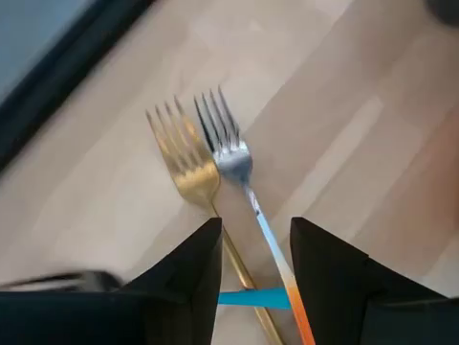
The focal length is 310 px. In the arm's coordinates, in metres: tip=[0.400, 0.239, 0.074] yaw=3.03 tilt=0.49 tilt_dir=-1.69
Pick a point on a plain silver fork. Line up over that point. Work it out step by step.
Plain silver fork: at (229, 148)
Where the gripper would land: (242, 225)
Offset right in the picture ≈ -0.008 m
Offset up in the picture ≈ 0.048 m
Picture right, in the arm's axes = (cos(yaw), sin(yaw)) = (cos(3.03), sin(3.03)) = (-0.994, 0.111)
Picture up, in the arm's axes = (-sin(yaw), cos(yaw)) = (-0.111, -0.994)
Move = offset right · picture right + offset up · picture up = -0.008 · (-0.994, 0.111) + 0.048 · (-0.111, -0.994) = (0.003, -0.049) m
New position = tip + move = (0.400, 0.239) + (0.003, -0.049) = (0.403, 0.190) m
Length of the move = √(0.003² + (-0.049)²) = 0.049 m
Lined up before moving (within 0.02 m)? 0.049 ≥ 0.02, so no
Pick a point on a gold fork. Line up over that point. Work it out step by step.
Gold fork: at (186, 154)
Where the gripper would land: (242, 225)
Offset right in the picture ≈ -0.035 m
Offset up in the picture ≈ 0.043 m
Picture right, in the arm's axes = (cos(yaw), sin(yaw)) = (cos(3.03), sin(3.03)) = (-0.994, 0.111)
Picture up, in the arm's axes = (-sin(yaw), cos(yaw)) = (-0.111, -0.994)
Move = offset right · picture right + offset up · picture up = -0.035 · (-0.994, 0.111) + 0.043 · (-0.111, -0.994) = (0.030, -0.047) m
New position = tip + move = (0.400, 0.239) + (0.030, -0.047) = (0.430, 0.192) m
Length of the move = √(0.030² + (-0.047)²) = 0.056 m
Lined up before moving (within 0.02 m)? 0.056 ≥ 0.02, so no
